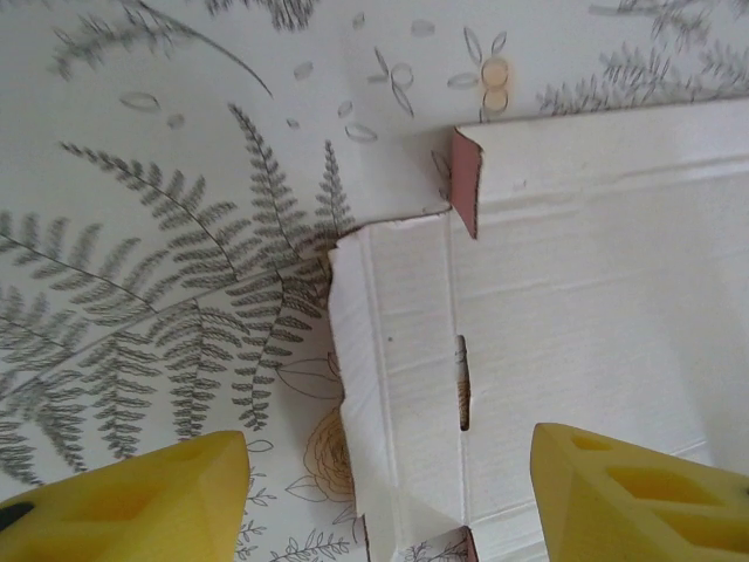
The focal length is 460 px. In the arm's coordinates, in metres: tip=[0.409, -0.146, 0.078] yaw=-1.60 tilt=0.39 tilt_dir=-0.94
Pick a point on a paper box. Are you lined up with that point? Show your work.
Paper box: at (597, 295)
Going straight down, the gripper lands at: (327, 348)
Gap right in the picture ≈ 0.109 m
Gap up in the picture ≈ 0.008 m
Picture right, in the arm's axes = (cos(yaw), sin(yaw)) = (cos(-1.60), sin(-1.60)) = (-0.029, -1.000)
Picture up, in the arm's axes = (-sin(yaw), cos(yaw)) = (1.000, -0.029)
Move = gap right × picture right + gap up × picture up = 0.109 × (-0.029, -1.000) + 0.008 × (1.000, -0.029) = (0.005, -0.109) m
Target = tip + move = (0.409, -0.146) + (0.005, -0.109) = (0.414, -0.255) m
Distance to move = √(0.005² + (-0.109)²) = 0.109 m
Lined up (within 0.02 m)? 0.109 ≥ 0.02, so no
